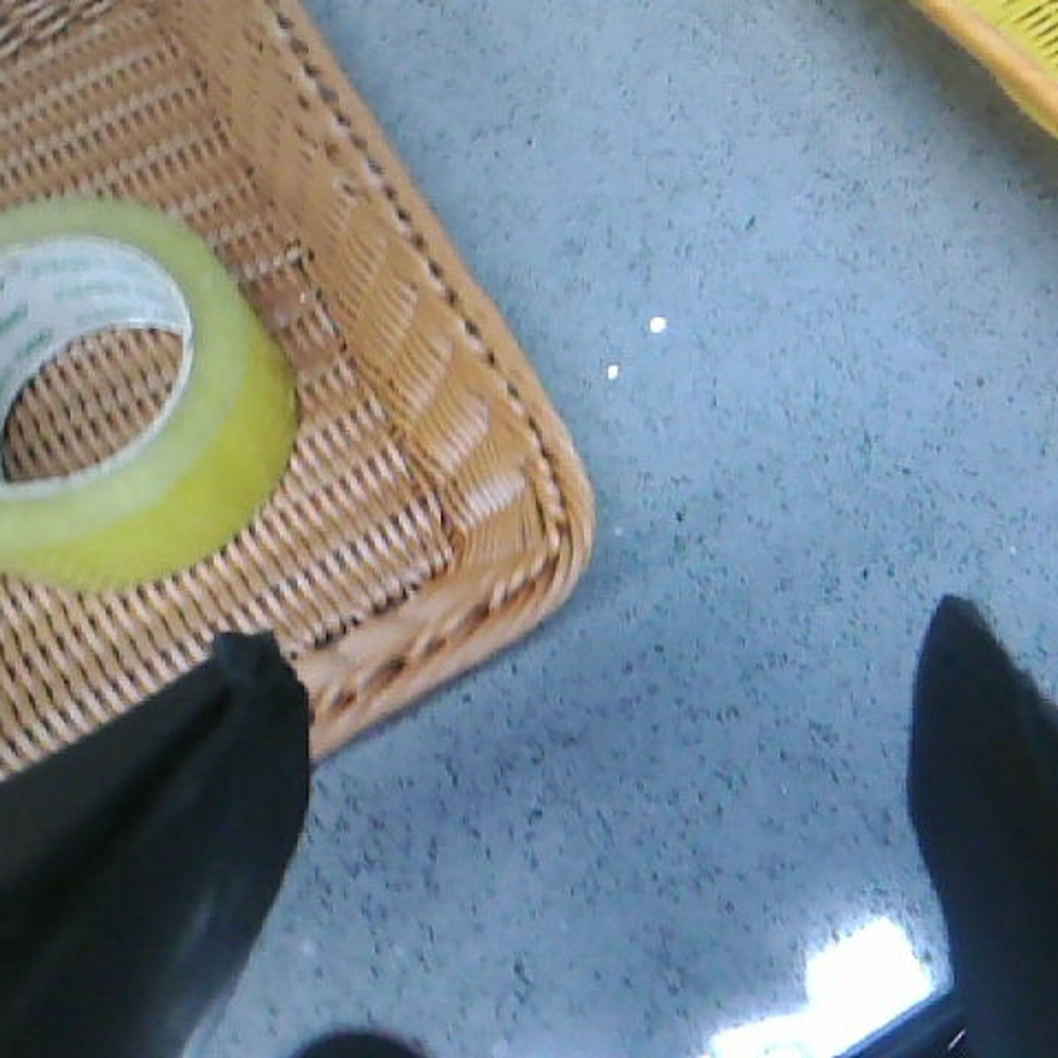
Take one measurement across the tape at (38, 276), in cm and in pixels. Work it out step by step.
True size ≈ 11.3 cm
Edge pixels: (111, 201), (111, 585)
Size in the image = 585 - 201 = 384 px
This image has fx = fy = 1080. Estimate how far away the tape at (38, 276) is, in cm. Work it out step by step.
Depth = focal length × true size / size in the image = 1080 × 11.3 / 384 = 31.8 cm
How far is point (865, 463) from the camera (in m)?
0.36
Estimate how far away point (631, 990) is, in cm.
30.2
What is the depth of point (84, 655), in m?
0.33
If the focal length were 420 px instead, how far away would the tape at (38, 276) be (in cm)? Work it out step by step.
Depth = focal length × true size / size in the image = 420 × 11.3 / 384 = 12.4 cm
